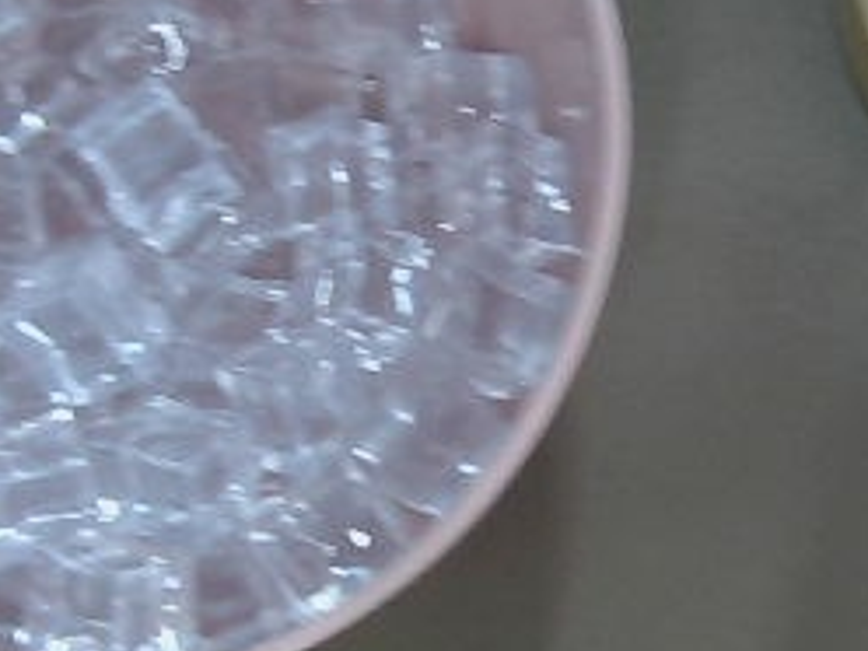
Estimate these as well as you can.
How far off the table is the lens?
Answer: About 35.1 cm
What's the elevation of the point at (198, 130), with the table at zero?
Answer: About 4.2 cm
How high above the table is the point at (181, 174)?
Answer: About 4.3 cm
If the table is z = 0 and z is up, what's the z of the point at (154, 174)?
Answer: About 4.3 cm
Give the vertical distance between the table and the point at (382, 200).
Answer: About 4.5 cm
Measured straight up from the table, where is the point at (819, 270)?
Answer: About 0.0 cm
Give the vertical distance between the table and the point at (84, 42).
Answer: About 4.1 cm
